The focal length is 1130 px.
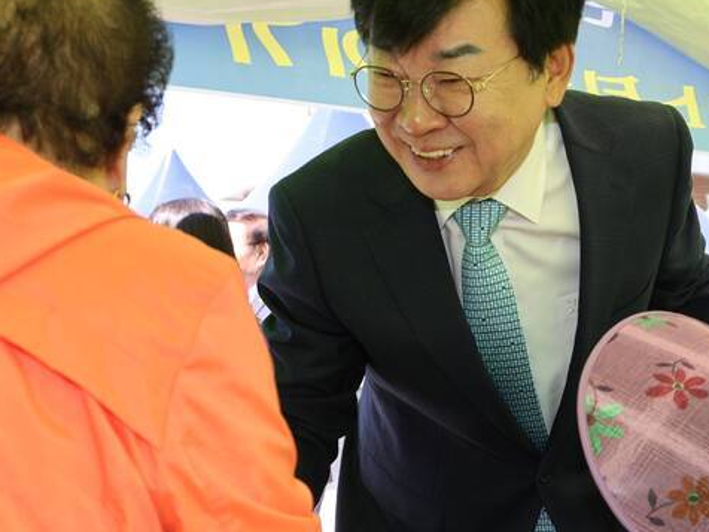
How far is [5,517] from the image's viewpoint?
1.89ft

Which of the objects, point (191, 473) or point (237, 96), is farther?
point (237, 96)

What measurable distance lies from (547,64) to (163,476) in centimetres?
72

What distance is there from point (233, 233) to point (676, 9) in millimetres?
1231

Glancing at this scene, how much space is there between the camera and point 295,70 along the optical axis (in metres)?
2.53

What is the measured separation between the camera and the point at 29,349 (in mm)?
590

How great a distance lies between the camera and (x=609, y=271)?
1.20 m

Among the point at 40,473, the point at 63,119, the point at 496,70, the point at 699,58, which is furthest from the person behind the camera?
the point at 699,58

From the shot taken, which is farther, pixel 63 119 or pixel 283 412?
pixel 283 412

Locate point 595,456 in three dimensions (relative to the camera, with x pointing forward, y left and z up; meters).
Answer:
(1.08, -0.23, -0.19)

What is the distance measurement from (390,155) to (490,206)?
12 centimetres

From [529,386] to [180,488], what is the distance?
0.67 meters

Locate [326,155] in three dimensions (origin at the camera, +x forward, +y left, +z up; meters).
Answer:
(1.30, 0.03, 0.13)

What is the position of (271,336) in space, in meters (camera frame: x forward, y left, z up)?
(1.25, 0.09, -0.08)

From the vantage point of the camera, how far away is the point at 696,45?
292 centimetres

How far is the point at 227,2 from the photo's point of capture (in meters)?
2.26

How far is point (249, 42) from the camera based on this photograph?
247 cm

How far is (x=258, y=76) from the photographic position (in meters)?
2.48

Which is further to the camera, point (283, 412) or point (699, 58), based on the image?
point (699, 58)

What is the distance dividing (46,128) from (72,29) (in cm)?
6

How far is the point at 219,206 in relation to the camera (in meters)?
2.66

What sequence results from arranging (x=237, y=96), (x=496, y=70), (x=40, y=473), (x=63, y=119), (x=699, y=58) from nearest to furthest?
(x=40, y=473) → (x=63, y=119) → (x=496, y=70) → (x=237, y=96) → (x=699, y=58)

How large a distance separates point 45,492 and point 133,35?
296mm
